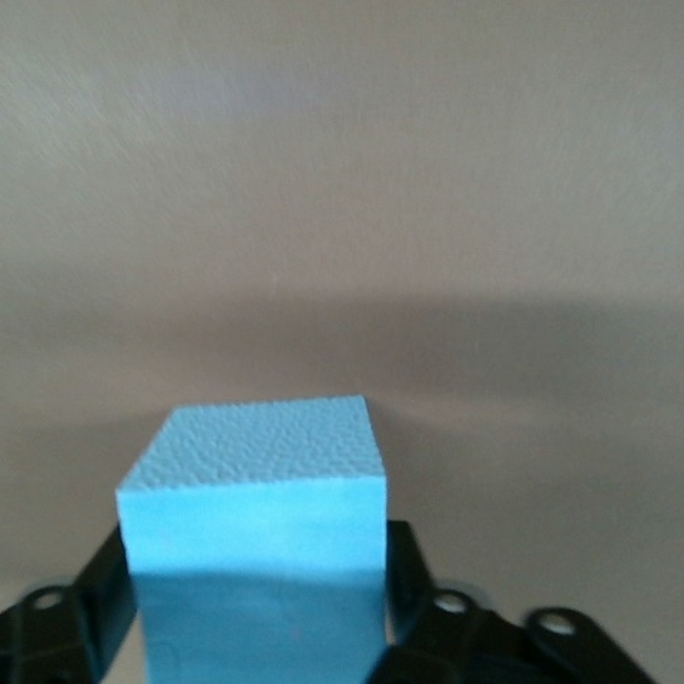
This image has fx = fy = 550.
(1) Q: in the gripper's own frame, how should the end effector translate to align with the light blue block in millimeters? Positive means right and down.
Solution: -1, -29
